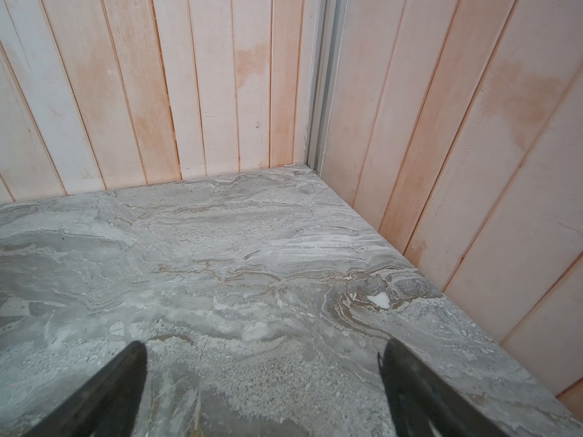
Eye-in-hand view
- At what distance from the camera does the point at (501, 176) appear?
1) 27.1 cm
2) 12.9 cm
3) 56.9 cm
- 1
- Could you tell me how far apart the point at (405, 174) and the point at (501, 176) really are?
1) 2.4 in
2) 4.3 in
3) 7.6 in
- 2
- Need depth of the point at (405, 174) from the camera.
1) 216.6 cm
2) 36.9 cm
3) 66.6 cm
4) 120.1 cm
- 2
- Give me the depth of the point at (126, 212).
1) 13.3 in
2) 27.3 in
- 1
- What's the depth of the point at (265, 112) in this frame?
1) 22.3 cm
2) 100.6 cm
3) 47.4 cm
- 3
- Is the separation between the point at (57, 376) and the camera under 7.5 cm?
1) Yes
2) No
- 2
